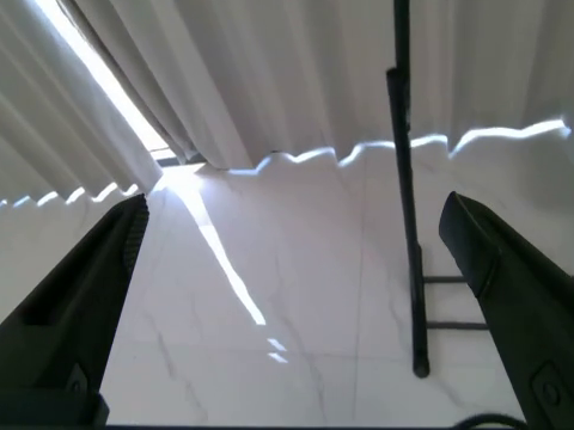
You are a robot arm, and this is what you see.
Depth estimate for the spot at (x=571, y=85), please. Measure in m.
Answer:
1.29 m
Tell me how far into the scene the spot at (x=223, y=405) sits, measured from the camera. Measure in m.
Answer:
1.09 m
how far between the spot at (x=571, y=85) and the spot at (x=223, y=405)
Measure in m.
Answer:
1.47 m
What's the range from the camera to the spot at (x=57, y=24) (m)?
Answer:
1.32 m
